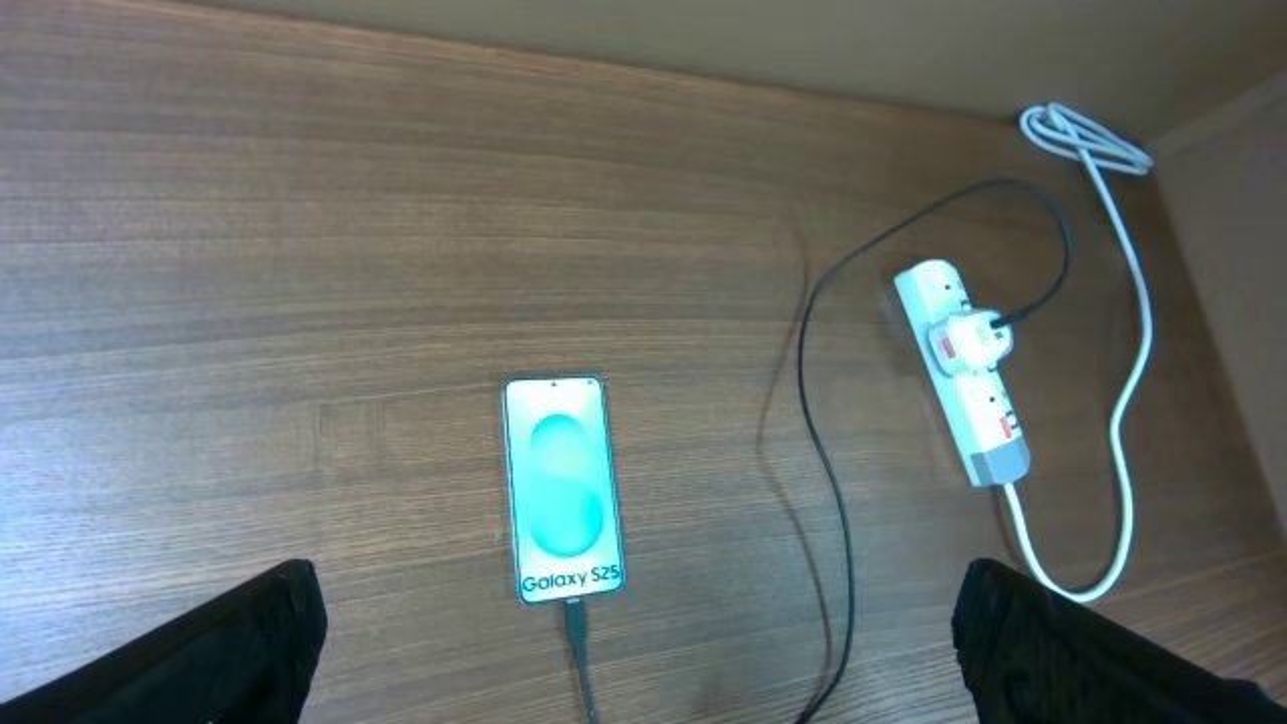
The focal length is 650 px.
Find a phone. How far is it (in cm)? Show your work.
Pixel: (570, 554)
Opposite edges: (555, 378), (572, 597)
Size in the image = √((572 − 555)² + (597 − 378)²) = 220 px
Physical size ≈ 14.5 cm
Distance = focal length × physical size / size in the image = 650 × 14.5 / 220 = 42.8 cm
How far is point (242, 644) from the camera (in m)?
0.076
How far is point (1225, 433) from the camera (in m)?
0.732
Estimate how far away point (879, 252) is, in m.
0.613
